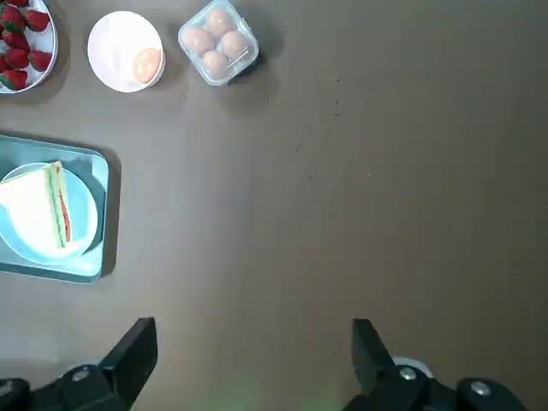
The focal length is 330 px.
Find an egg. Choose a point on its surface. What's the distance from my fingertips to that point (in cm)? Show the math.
Where the fingertips would meet: pixel (256, 323), depth ≈ 15.6 cm
Egg: pixel (197, 38), depth ≈ 49.5 cm
Ahead = object depth - fingertip depth = 49.5 - 15.6 = 33.9 cm
Right of the fingertips ≈ -10.8 cm
Down from the fingertips ≈ -30.7 cm
Straight-line distance = √(ahead² + right² + down²) = √(33.9² + (-10.8)² + (-30.7)²) = 47.0 cm
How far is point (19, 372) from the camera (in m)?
0.665
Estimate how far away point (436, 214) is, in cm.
59.3
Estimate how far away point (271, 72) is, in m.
0.557
